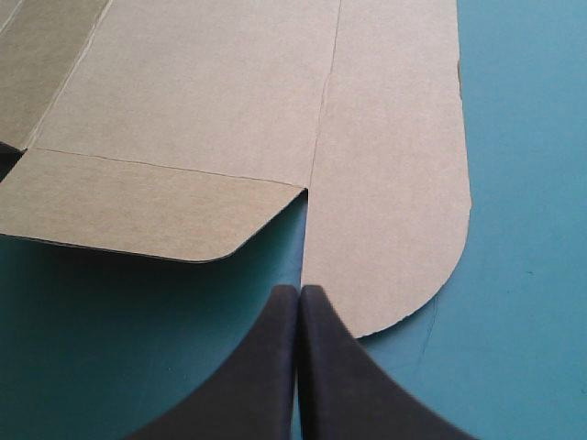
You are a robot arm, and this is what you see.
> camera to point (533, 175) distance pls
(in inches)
About 11 inches
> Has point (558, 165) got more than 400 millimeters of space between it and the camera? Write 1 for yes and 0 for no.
0
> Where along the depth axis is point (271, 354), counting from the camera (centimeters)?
About 8 centimeters
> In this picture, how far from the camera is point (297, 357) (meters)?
About 0.10 meters
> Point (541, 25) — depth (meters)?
About 0.34 meters
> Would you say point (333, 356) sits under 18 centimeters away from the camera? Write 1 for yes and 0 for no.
1
